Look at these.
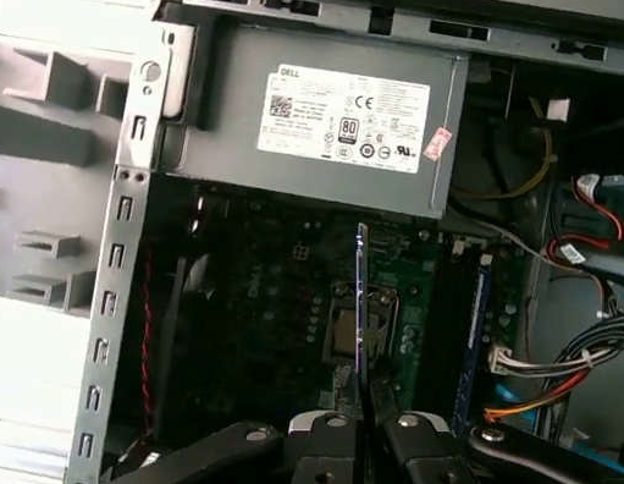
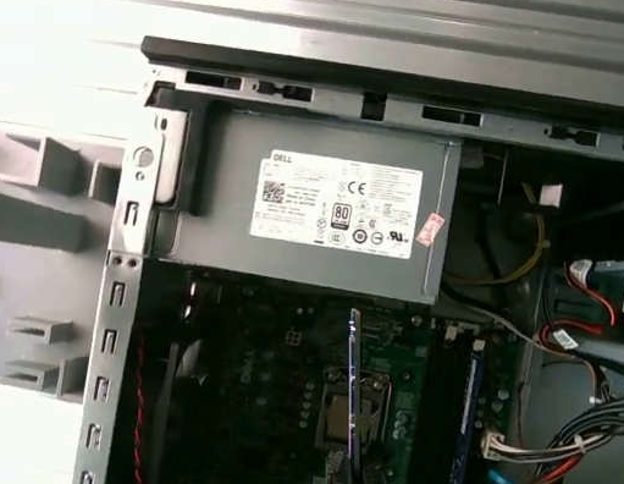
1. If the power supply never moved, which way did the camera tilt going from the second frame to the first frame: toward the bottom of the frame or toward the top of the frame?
Toward the bottom of the frame.
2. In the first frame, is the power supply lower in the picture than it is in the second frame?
No.
